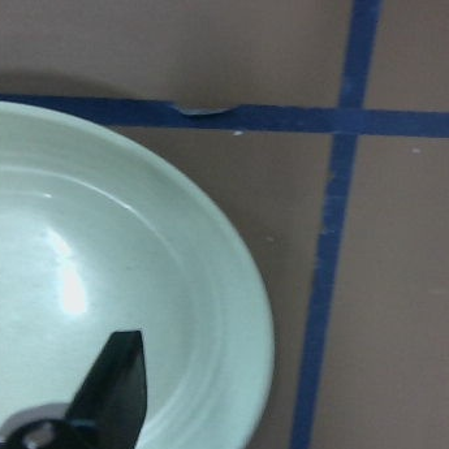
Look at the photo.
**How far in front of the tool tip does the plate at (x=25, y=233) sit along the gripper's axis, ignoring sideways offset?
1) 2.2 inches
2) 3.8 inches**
1

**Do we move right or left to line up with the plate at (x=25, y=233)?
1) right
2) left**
2

